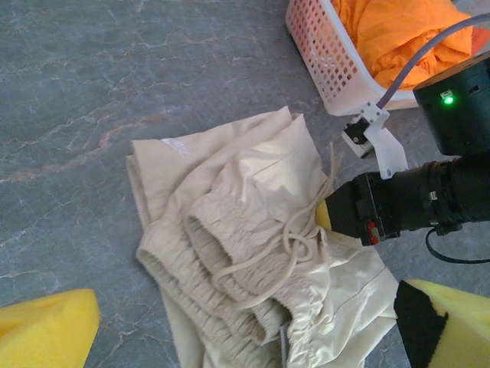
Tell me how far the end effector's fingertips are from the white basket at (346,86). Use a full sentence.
The straight-line distance between the gripper tips and the white basket is 37.2 cm.
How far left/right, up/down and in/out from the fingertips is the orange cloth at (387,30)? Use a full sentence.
To touch the orange cloth at (387,30), the robot must shift its gripper 18.5 cm right, 8.4 cm up and 37.5 cm forward.
